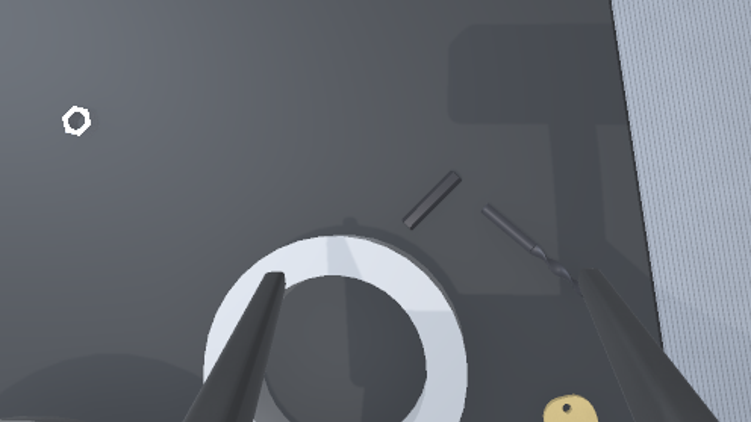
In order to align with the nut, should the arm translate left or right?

Left

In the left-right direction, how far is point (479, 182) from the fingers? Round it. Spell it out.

Three centimetres right

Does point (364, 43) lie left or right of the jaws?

Left

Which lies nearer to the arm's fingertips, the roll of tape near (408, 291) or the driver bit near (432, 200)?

The roll of tape

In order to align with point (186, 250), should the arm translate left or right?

Left

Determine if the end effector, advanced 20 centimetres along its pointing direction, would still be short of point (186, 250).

Nope

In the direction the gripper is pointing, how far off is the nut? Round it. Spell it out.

Twelve centimetres

